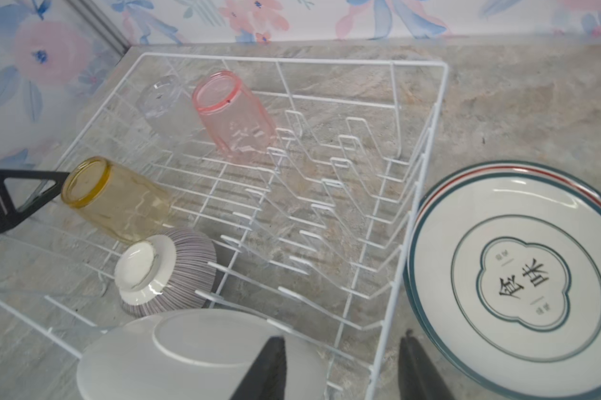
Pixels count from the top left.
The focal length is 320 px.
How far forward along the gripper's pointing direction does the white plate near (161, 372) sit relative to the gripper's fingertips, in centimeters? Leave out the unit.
6.6

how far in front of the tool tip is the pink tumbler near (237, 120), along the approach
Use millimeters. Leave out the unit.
319

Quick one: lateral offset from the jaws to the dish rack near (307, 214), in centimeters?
left by 4.0

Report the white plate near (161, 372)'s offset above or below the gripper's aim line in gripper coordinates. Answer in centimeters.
down by 10.8

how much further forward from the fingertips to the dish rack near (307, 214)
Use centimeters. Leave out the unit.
27.7

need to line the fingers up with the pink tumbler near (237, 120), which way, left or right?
left

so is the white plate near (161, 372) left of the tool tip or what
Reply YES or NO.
YES.

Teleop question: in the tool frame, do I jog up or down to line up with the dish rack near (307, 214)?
down

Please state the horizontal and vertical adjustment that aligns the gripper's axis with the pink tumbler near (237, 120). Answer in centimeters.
left by 12.4 / down by 3.7

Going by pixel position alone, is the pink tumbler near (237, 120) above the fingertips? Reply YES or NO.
YES.

